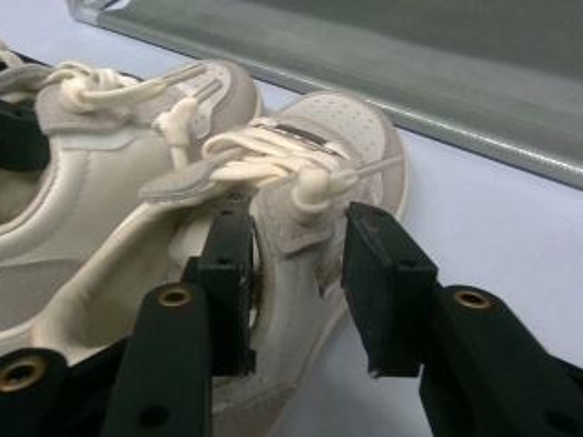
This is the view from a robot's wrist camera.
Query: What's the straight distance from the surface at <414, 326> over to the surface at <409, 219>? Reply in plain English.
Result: Around 10.5 centimeters.
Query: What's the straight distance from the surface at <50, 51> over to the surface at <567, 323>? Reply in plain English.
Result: Around 34.3 centimeters.
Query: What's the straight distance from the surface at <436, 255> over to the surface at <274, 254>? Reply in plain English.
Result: Around 9.3 centimeters.
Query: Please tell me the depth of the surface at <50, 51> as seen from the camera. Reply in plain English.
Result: The depth is 27.7 centimeters.
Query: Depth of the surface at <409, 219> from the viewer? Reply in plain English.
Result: About 17.3 centimeters.
